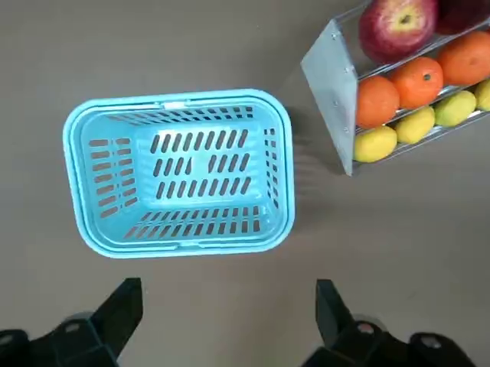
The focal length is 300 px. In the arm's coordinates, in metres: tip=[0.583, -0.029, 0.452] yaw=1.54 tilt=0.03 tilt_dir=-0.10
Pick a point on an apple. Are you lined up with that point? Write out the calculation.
Apple: at (395, 27)
Going straight down, the gripper lands at: (246, 178)
Offset right in the picture ≈ 0.164 m
Offset up in the picture ≈ 0.195 m
Picture right, in the arm's axes = (cos(yaw), sin(yaw)) = (cos(1.54), sin(1.54)) = (0.031, 1.000)
Picture up, in the arm's axes = (-sin(yaw), cos(yaw)) = (-1.000, 0.031)
Move = offset right · picture right + offset up · picture up = 0.164 · (0.031, 1.000) + 0.195 · (-1.000, 0.031) = (-0.190, 0.170) m
Goal = tip + move = (0.583, -0.029) + (-0.190, 0.170) = (0.393, 0.141) m
Distance to move = √((-0.190)² + 0.170²) = 0.255 m
Lined up (within 0.02 m)? 0.255 ≥ 0.02, so no
